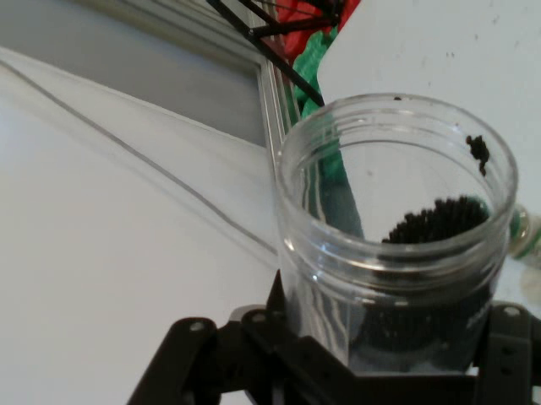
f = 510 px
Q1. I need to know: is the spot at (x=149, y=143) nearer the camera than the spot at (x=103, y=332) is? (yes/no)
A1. no

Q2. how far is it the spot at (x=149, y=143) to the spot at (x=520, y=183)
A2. Close to 59.2 cm.

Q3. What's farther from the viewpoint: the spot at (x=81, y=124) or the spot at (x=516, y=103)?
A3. My answer is the spot at (x=81, y=124).

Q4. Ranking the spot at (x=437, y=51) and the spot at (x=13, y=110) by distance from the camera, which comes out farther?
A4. The spot at (x=13, y=110) is more distant.

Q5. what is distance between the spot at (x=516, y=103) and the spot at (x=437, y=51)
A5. It comes to 15.3 cm.

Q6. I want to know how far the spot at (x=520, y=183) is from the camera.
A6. It's about 45.0 cm away.

